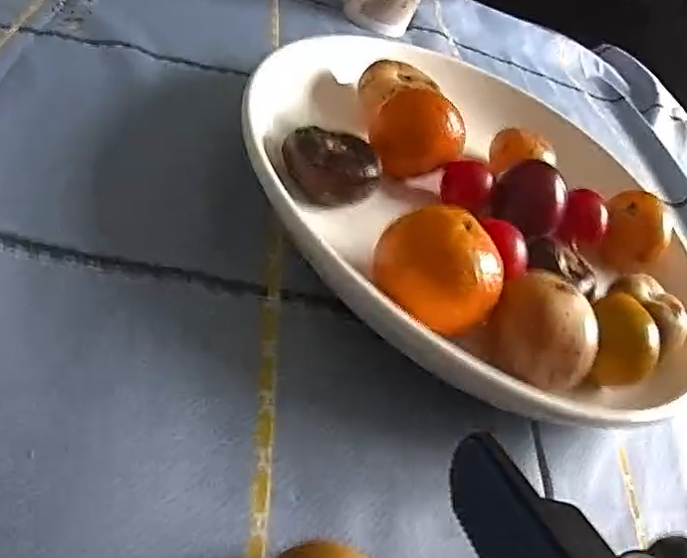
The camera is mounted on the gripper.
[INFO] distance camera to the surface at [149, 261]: 0.21 m
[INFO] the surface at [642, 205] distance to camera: 0.31 m
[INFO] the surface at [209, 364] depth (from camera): 0.19 m
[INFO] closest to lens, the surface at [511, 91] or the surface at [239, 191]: The surface at [239, 191]
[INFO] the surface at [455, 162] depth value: 0.28 m
